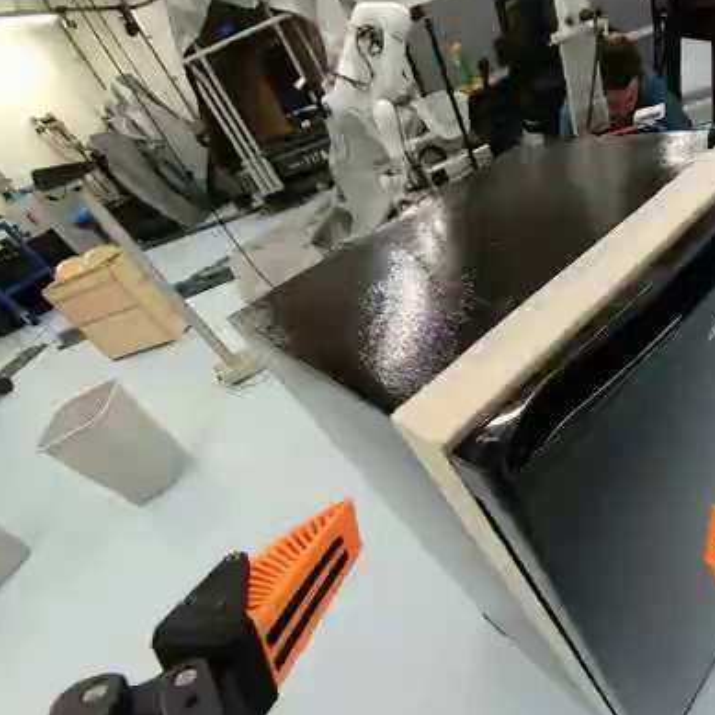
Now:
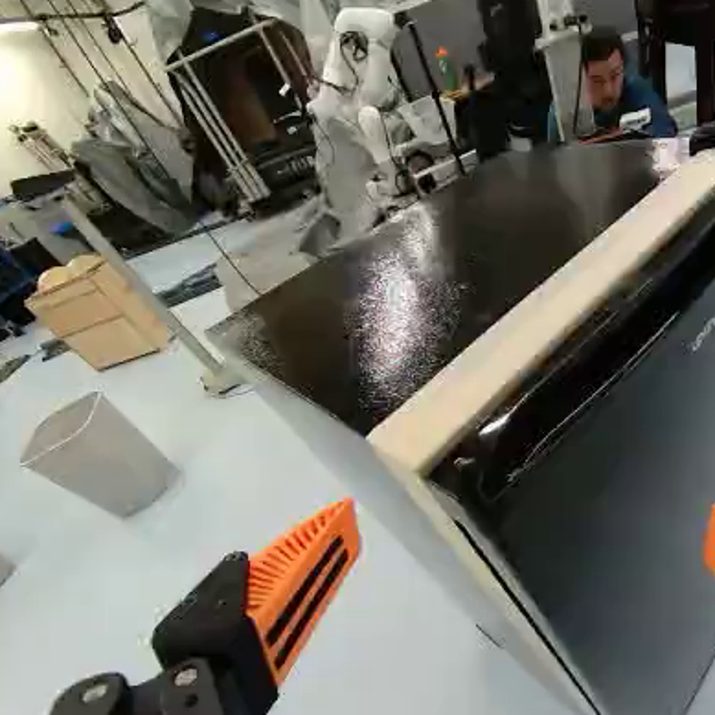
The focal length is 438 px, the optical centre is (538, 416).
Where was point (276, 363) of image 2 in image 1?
[300, 346]
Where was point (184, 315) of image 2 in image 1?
[199, 306]
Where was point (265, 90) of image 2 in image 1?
[280, 84]
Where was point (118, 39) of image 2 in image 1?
[135, 32]
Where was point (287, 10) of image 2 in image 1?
[303, 3]
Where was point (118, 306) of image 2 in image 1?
[134, 296]
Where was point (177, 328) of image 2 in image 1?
[192, 319]
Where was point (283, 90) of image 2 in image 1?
[299, 84]
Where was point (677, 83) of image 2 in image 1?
[692, 79]
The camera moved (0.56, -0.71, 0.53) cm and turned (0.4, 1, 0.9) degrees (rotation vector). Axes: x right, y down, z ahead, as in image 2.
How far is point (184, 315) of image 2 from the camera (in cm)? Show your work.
In image 1: (199, 306)
Lens distortion: small
With the camera's turn undone = (199, 306) rotated by (-0.4, -1, -0.9) degrees = (186, 313)
Parallax in x = 186 - 184 = 2 px, too small to triangulate
Depth ≈ 334.6 cm
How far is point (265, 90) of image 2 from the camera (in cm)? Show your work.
In image 1: (280, 84)
Lens distortion: small
With the camera's turn undone = (280, 84) rotated by (-0.4, -1, -0.9) degrees = (266, 89)
Parallax in x = 266 - 265 = 1 px, too small to triangulate
Depth ≈ 424.8 cm
